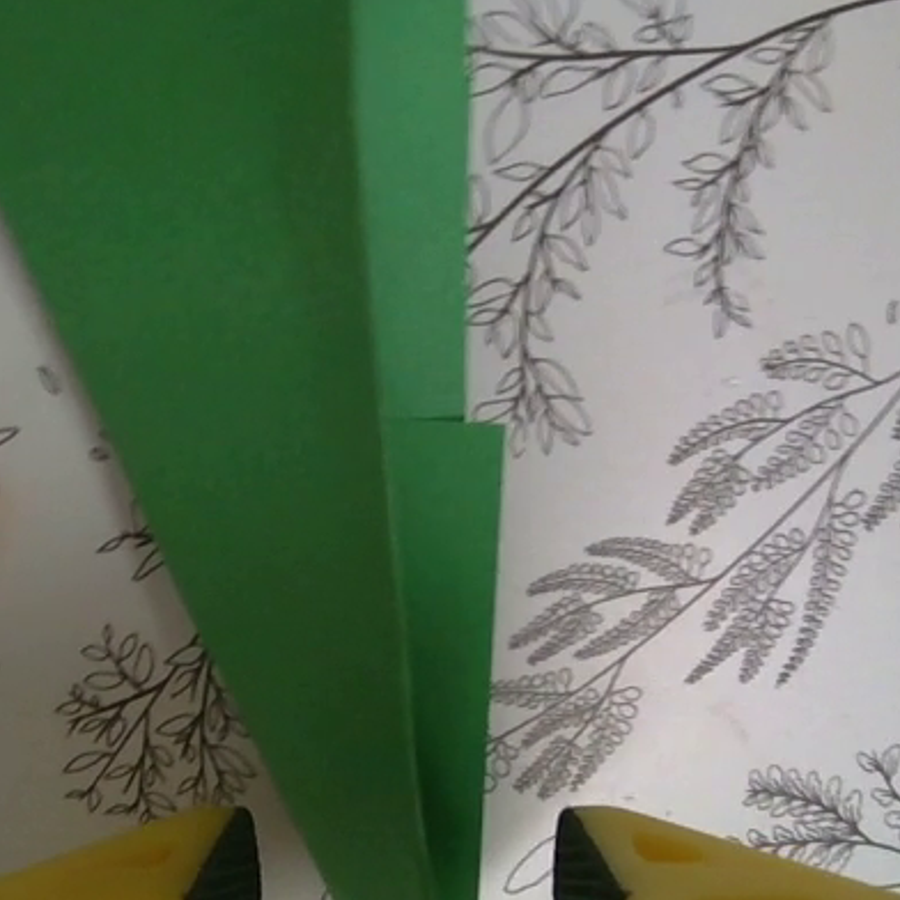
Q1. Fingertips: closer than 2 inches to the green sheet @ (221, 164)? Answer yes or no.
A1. no

